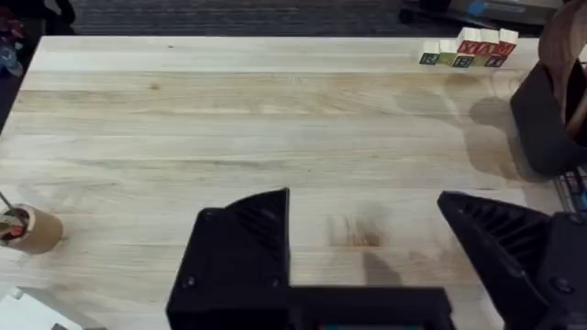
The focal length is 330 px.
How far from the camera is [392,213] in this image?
1.663 feet

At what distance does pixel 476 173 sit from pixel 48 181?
692 mm

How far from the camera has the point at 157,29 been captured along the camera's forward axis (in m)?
1.919

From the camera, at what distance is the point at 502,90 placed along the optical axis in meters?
0.606

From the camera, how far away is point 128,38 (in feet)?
2.240

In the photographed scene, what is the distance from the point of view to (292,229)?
49.9 centimetres

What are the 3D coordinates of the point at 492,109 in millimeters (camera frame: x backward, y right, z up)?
(-587, 353, 104)

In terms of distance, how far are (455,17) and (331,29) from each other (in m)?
0.691

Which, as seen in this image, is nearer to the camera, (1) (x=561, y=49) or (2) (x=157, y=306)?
(1) (x=561, y=49)

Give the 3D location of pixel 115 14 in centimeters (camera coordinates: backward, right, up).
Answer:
(-199.0, -104.7, 91.9)

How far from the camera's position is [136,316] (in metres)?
0.452

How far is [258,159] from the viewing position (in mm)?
552

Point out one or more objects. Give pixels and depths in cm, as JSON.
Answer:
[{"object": "brown paper cup", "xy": [22, 228], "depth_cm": 44.8}]

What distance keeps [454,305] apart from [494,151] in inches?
10.32

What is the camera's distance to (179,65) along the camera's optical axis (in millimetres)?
645

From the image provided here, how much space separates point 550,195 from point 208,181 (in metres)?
0.533

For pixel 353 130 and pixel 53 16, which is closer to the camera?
pixel 353 130

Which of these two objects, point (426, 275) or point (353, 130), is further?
point (353, 130)
